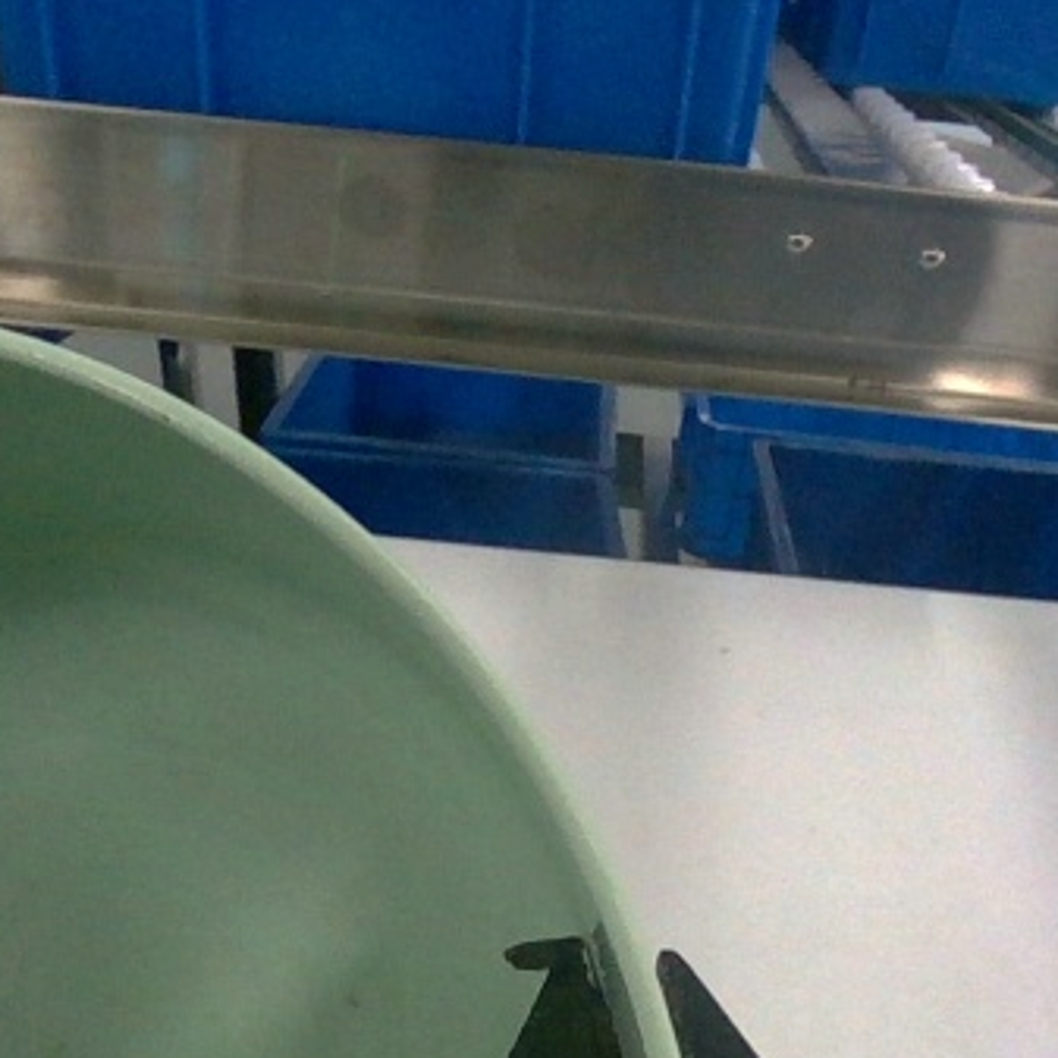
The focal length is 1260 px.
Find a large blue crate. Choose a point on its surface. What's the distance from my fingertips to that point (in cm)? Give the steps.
Where the fingertips would meet: at (615, 987), depth ≈ 10.1 cm
Large blue crate: at (566, 32), depth ≈ 50.3 cm
Forward = object depth − fingertip depth = 50.3 − 10.1 = 40.2 cm
Right of the fingertips ≈ 1.6 cm
Down from the fingertips ≈ -29.3 cm
Total distance = √(forward² + right² + down²) = √(40.2² + 1.6² + (-29.3)²) = 49.8 cm
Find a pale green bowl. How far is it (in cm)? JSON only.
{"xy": [17, 855], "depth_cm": 12.1}
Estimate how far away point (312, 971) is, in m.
0.12
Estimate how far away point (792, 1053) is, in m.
0.42
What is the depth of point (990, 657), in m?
0.59
